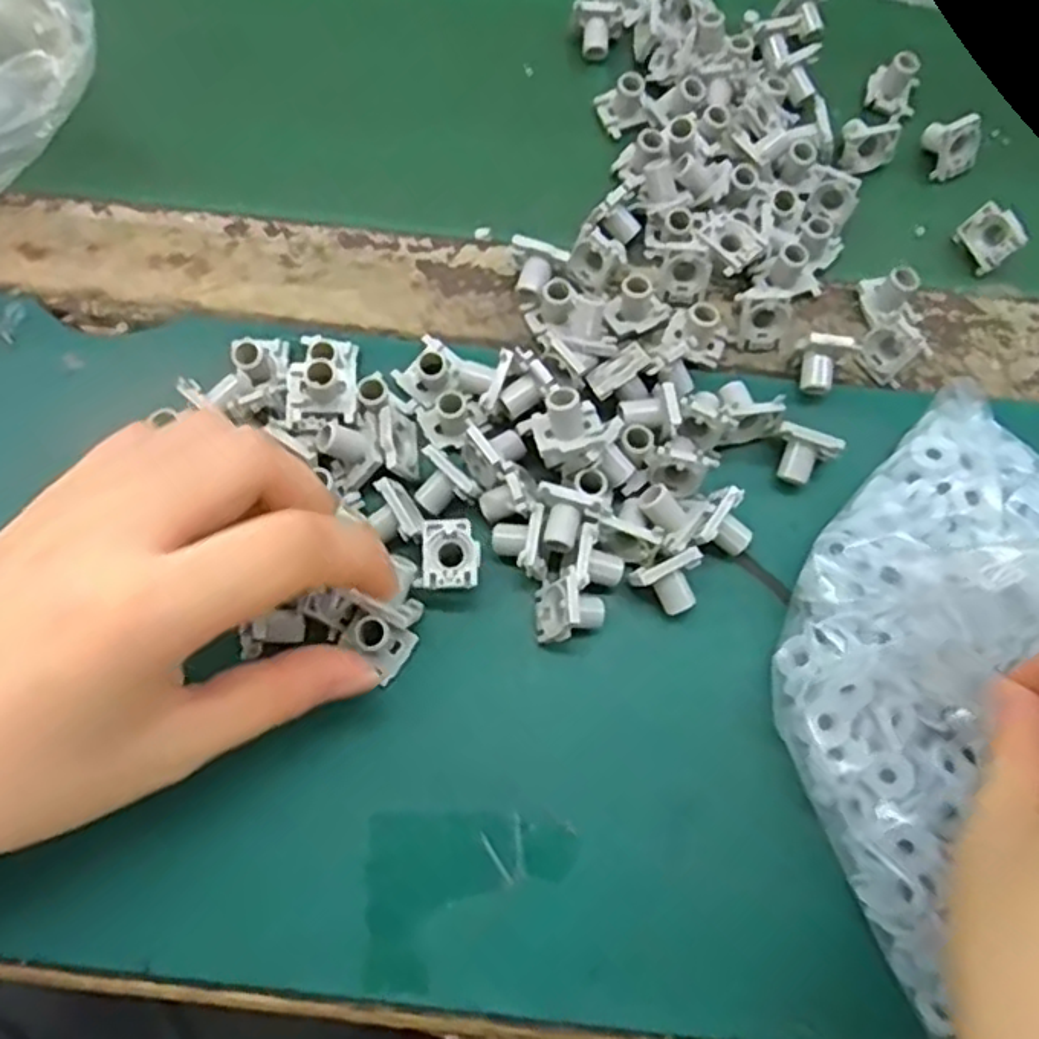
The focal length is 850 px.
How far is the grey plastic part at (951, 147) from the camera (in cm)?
33.1
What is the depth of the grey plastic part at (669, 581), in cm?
25.9
